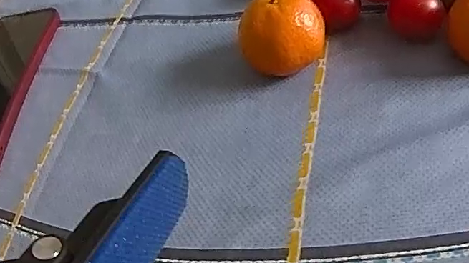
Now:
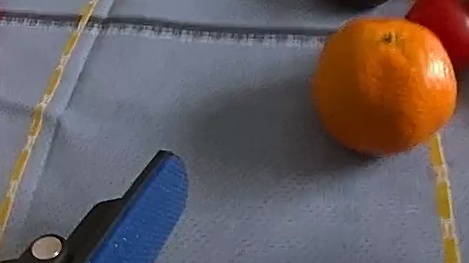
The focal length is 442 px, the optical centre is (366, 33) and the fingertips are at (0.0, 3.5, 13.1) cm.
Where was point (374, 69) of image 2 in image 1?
[261, 17]
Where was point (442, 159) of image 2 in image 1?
[322, 79]
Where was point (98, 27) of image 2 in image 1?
[125, 23]
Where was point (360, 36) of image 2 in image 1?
[259, 1]
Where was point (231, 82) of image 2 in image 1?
[203, 45]
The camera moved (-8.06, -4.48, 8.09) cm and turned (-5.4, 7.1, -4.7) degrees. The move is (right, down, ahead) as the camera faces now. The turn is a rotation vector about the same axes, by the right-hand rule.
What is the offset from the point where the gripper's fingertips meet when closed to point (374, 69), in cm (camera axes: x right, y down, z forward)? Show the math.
Same point in image 1: (261, 17)
Lens distortion: small
With the camera's turn undone = (261, 17) rotated by (5.4, -7.1, 4.7) degrees = (203, -38)
Shift in x = 203 − 374 = -171 px
Pixels from centre = 203 − 366 = -163 px
Depth = (focal length × move right − pixels from centre × move ahead) ÷ shift = (442 × (-8.06) − (-163) × 8.09) ÷ (-171) = (-3562.52 − (-1318.67)) ÷ (-171) = -2243.85 ÷ (-171) = 13.1 cm
Right of the camera = (x − centre x) × depth ÷ focal length = (374 − 366) × 13.1 ÷ 442 = 0.2 cm
Down from the camera = (y − centre y) × depth ÷ focal length = (69 − 33) × 13.1 ÷ 442 = 1.1 cm
Offset = (right, down, depth) − fingertips = (0.2, 1.1, 13.1) − (0.0, 3.5, 13.1) = (0.2, -2.4, 0.0) cm
Between the fingers? no
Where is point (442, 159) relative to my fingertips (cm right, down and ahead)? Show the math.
Same point in image 1: (322, 79)
Lens distortion: small
With the camera's turn undone = (322, 79) rotated by (5.4, -7.1, 4.7) degrees = (264, 32)
Shift in x = 264 − 442 = -178 px
Pixels from centre = 264 − 366 = -102 px
Depth = (focal length × move right − pixels from centre × move ahead) ÷ shift = (442 × (-8.06) − (-102) × 8.09) ÷ (-178) = (-3562.52 − (-825.18)) ÷ (-178) = -2737.34 ÷ (-178) = 15.4 cm
Right of the camera ≈ 2.8 cm
Down from the camera ≈ 4.6 cm
Offset = (right, down, depth) − fingertips = (2.8, 4.6, 15.4) − (0.0, 3.5, 13.1) = (2.8, 1.1, 2.3) cm
Between the fingers? no
